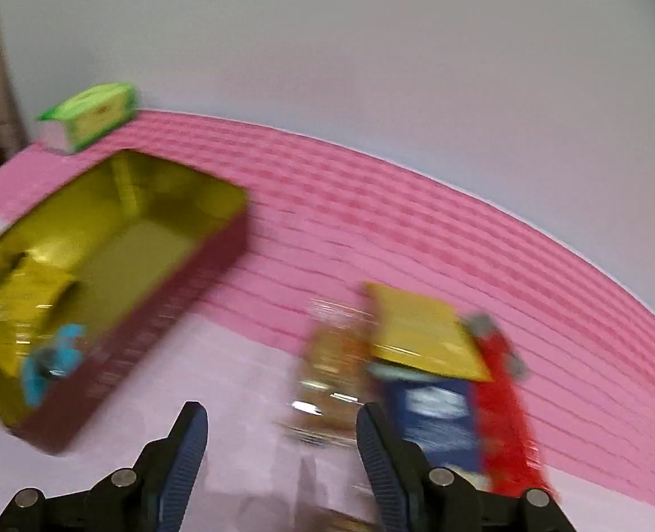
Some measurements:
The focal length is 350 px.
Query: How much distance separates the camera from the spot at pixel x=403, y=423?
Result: I'd say 164 mm.
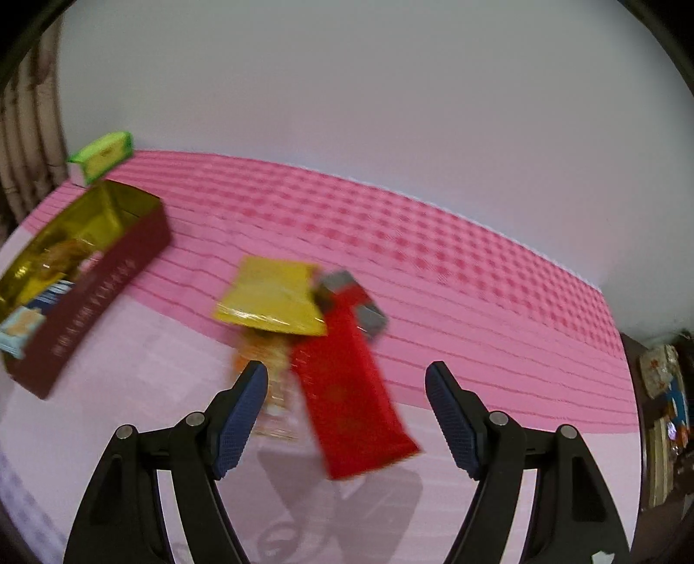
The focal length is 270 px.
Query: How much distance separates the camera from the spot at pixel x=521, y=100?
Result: I'd say 222 mm.
